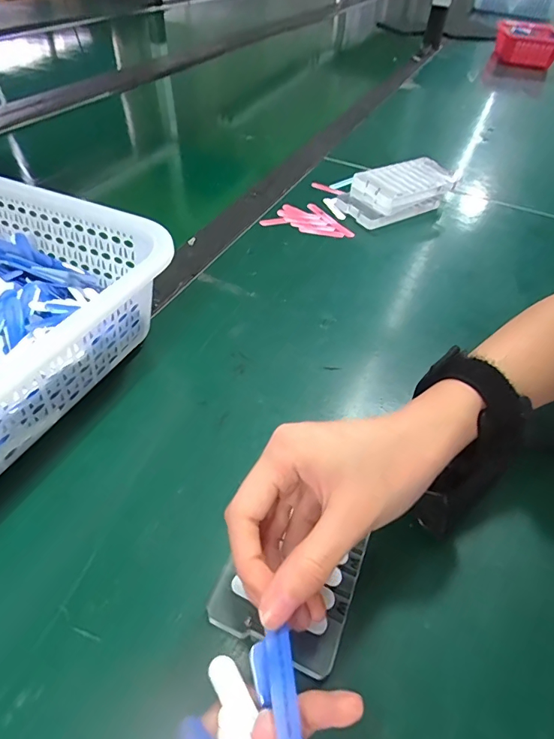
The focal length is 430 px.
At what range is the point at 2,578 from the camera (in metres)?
0.225

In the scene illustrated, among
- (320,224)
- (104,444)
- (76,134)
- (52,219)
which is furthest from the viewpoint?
(76,134)

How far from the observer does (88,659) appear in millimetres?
206

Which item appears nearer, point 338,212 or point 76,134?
point 338,212

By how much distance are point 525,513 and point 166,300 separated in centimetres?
32.5

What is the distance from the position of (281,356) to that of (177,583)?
0.184 metres

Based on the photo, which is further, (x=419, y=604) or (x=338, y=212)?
(x=338, y=212)

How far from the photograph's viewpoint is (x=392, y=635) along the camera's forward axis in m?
0.217

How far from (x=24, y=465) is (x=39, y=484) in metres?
0.019

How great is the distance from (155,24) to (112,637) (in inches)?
74.20

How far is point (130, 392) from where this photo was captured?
12.33 inches

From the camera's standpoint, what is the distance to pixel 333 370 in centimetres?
34.6

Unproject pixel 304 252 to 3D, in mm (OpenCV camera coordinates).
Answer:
(29, -125, 456)

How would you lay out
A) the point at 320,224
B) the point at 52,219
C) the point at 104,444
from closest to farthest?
the point at 104,444, the point at 52,219, the point at 320,224

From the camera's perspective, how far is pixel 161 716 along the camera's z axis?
7.66 inches

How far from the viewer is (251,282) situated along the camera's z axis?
41.6 cm

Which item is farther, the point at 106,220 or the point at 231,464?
the point at 106,220

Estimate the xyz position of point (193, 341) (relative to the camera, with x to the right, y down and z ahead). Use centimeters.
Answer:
(-7.1, -2.4, 36.0)

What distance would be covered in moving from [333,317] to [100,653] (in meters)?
0.293

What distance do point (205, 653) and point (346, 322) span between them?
0.893 ft

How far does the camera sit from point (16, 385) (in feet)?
0.843

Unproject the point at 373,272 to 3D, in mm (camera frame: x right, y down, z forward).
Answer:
(100, -101, 442)

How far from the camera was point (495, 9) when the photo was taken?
128.7cm
